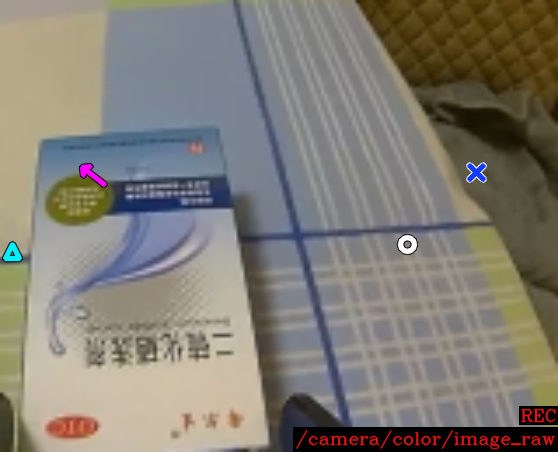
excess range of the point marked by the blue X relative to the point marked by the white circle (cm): 41.0
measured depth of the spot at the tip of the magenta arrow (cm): 20.1
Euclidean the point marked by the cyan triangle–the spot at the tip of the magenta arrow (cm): 5.3
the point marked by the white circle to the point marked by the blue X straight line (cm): 44.8
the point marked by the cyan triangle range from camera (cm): 22.4
